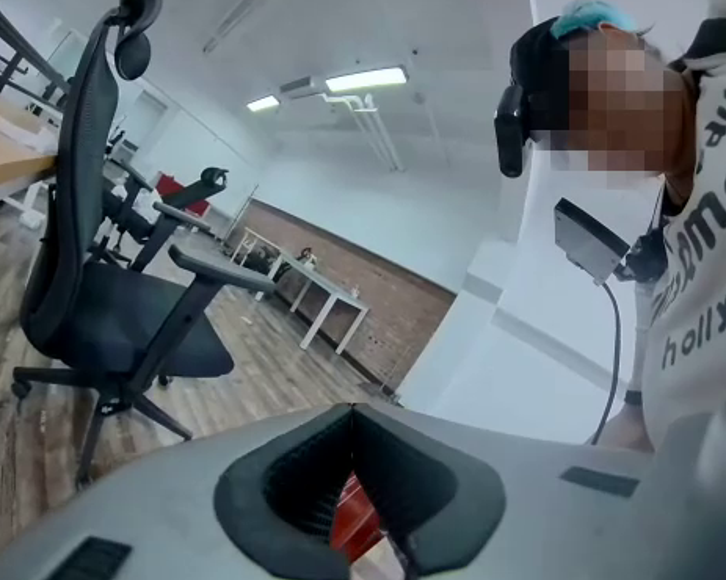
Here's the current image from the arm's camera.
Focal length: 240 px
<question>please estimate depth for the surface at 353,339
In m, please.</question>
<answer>3.080</answer>
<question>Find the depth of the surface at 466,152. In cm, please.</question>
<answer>297.9</answer>
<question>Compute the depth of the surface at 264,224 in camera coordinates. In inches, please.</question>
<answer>185.2</answer>
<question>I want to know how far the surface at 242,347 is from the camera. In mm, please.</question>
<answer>1688</answer>
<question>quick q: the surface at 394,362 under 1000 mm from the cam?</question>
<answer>No.</answer>
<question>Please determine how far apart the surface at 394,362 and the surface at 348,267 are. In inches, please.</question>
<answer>59.4</answer>
